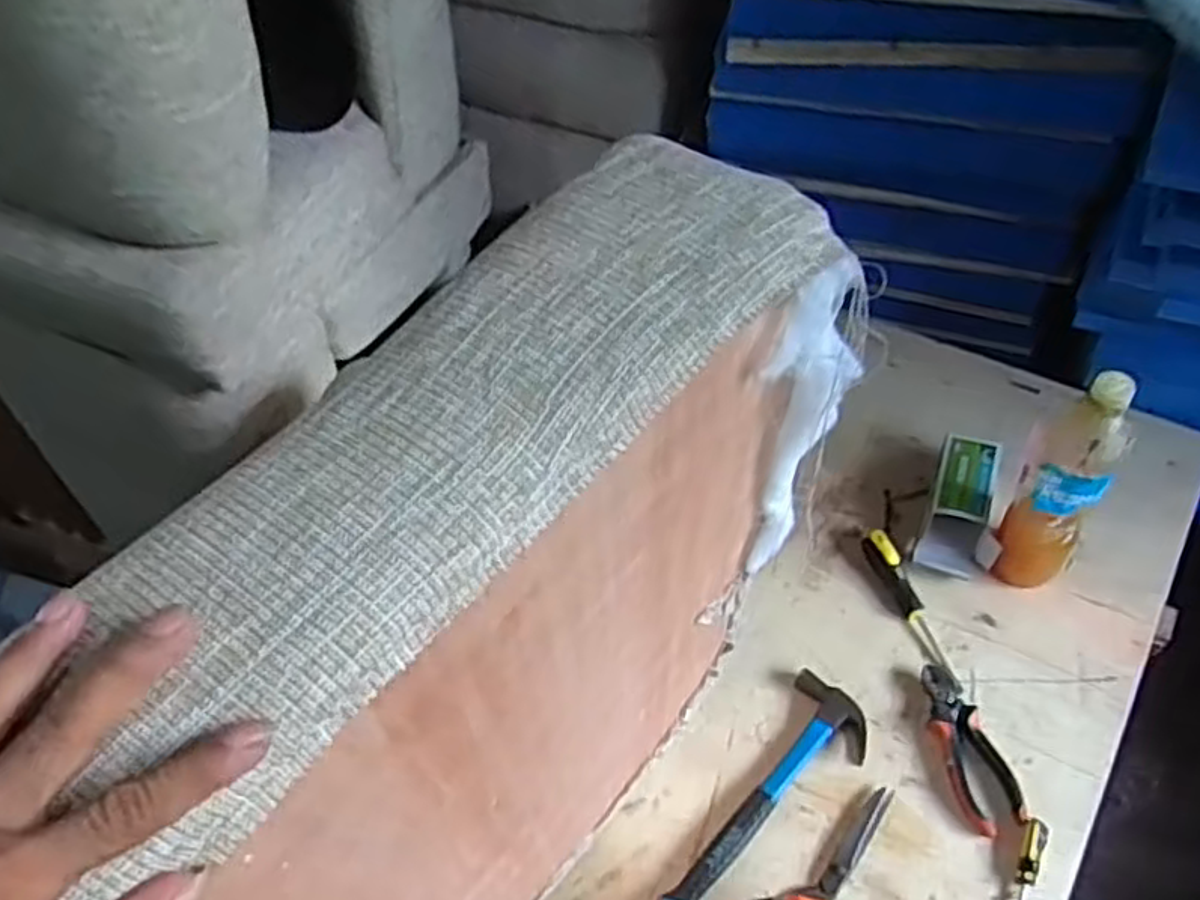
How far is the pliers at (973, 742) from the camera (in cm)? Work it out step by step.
Opposite edges: (926, 663), (994, 834)
True span across the view ~ 17.5 cm
Span in the image = sqrt((994 - 926)**2 + (834 - 663)**2) = 184 px
Focal length ~ 950 px
Distance = focal length * true span / span in the image = 950 * 17.5 / 184 = 90.4 cm
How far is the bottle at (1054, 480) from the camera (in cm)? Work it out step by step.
Opposite edges: (1119, 371), (1010, 587)
True span across the view ~ 23.6 cm
Span in the image = sqrt((1119 - 1010)**2 + (587 - 371)**2) = 242 px
Distance = focal length * true span / span in the image = 950 * 23.6 / 242 = 92.6 cm
